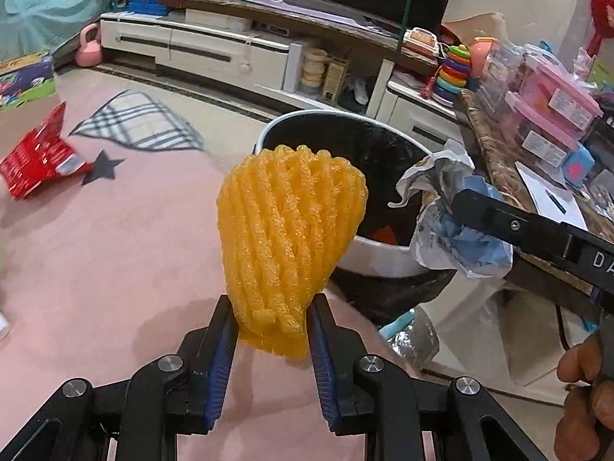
If you scanned the image starting at its right edge, which would you reach last, the red foil packet at (43, 157) or the yellow wrapper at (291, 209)?
(A) the red foil packet
(B) the yellow wrapper
A
Starting at the camera, which would the arm touch after the shorter straight move, the red foil packet at (43, 157) or the yellow wrapper?
(A) the red foil packet
(B) the yellow wrapper
B
Measuring sideways from the red foil packet at (43, 157), which edge of the frame, right or left, could a ruler reach only in the longest distance?
(A) left
(B) right
B
